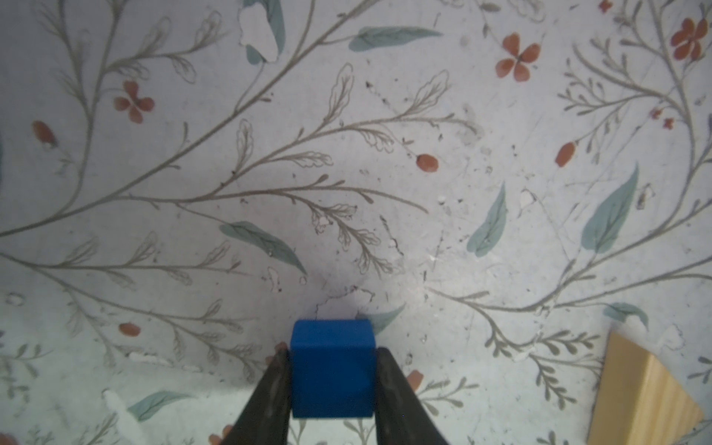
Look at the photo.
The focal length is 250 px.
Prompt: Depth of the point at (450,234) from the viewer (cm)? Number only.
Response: 9.4

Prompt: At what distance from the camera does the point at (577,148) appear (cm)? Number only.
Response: 8.9

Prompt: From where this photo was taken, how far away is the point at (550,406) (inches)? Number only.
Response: 4.3

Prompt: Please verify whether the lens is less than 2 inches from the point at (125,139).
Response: No.

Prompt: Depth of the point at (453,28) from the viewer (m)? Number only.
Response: 0.081

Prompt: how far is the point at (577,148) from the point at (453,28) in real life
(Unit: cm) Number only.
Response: 6.0

